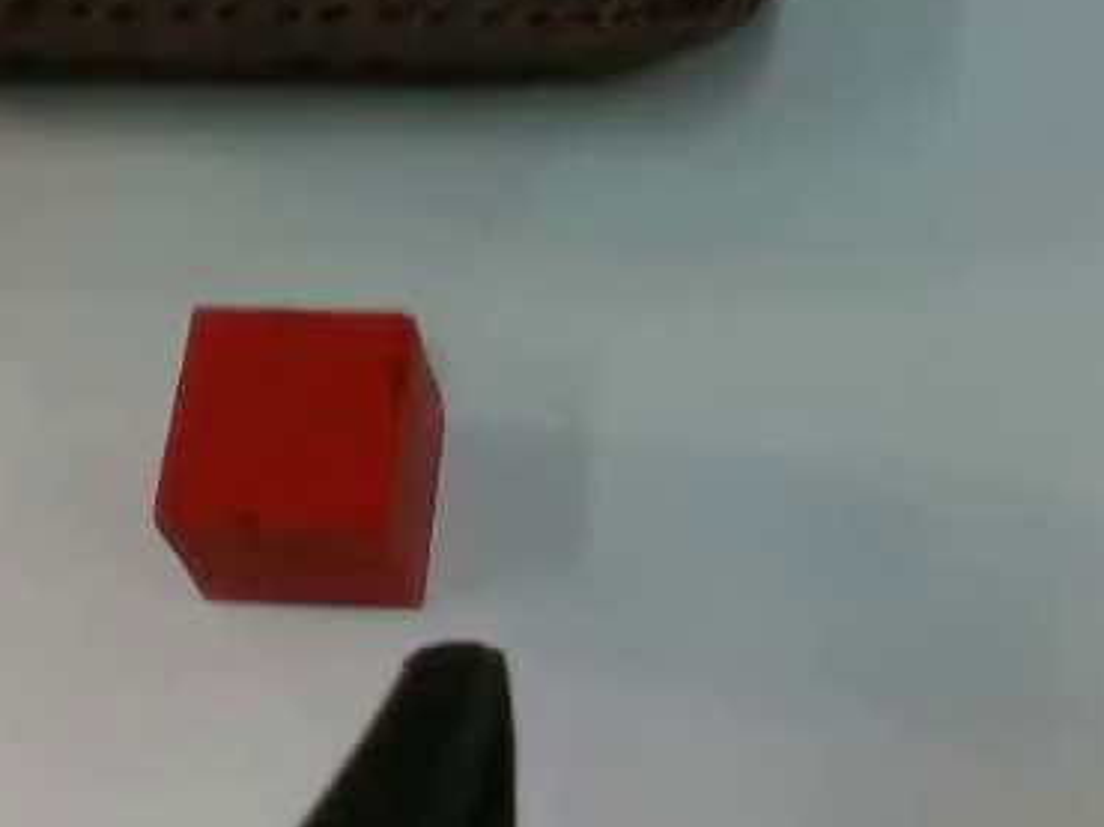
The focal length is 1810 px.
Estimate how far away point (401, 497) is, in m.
0.37
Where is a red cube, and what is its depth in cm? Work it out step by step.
Position in the image: (299, 452)
Edge pixels: (294, 601), (306, 312)
Apparent span = √((306 - 294)² + (601 - 312)²) = 289 px
Physical span ≈ 6.3 cm
Depth = focal length × physical span / apparent span = 1810 × 6.3 / 289 = 39.5 cm
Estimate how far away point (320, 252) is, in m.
0.45
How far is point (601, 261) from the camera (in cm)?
44.2
